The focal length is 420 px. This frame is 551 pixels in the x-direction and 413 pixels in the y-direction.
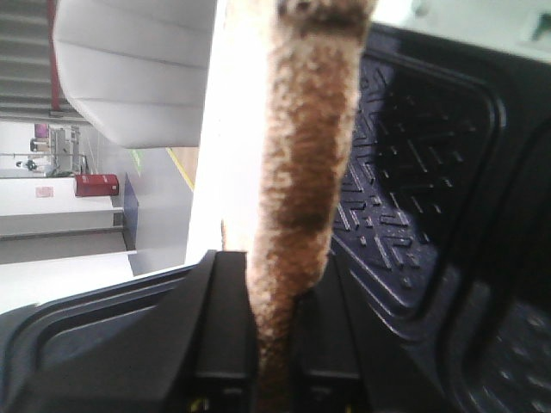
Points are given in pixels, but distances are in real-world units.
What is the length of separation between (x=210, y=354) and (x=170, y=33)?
4.152 feet

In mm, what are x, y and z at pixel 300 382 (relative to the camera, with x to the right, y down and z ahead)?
(4, 33, 72)

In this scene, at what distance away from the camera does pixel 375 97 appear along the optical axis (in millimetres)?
211

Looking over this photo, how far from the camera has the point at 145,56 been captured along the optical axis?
4.117 ft

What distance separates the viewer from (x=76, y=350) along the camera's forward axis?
0.693 ft

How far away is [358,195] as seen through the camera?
0.224 m

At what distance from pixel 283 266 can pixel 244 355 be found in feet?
0.059

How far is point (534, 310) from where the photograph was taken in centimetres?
14.5

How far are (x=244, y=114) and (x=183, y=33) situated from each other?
1.186 meters

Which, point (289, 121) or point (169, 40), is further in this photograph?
point (169, 40)

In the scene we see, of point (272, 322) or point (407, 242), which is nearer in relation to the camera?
point (272, 322)

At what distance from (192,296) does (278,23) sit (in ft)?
0.183

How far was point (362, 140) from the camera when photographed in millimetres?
222

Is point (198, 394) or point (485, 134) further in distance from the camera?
point (485, 134)

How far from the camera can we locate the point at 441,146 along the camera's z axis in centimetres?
17.4

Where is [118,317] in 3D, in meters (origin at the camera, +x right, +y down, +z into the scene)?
(-0.085, 0.070, 0.228)

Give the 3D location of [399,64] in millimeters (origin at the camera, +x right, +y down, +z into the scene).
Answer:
(57, -56, 195)

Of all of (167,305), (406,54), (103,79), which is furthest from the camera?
(103,79)

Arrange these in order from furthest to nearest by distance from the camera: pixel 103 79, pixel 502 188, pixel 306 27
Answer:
pixel 103 79 → pixel 502 188 → pixel 306 27

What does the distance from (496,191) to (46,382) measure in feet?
0.486

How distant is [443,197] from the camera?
0.174 metres

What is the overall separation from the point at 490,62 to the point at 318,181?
11.4 cm

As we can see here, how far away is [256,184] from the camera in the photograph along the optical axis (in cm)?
7.9
